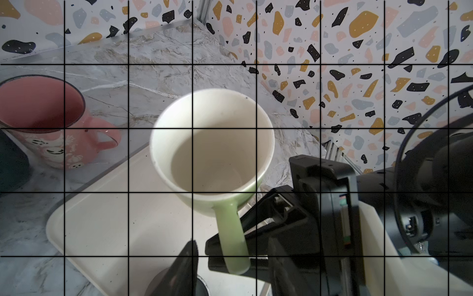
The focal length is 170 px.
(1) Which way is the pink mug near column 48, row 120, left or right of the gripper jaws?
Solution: left
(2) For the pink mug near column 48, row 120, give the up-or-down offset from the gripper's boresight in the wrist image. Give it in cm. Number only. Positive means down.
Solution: -1.8
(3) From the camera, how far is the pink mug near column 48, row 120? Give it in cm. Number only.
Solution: 26.2
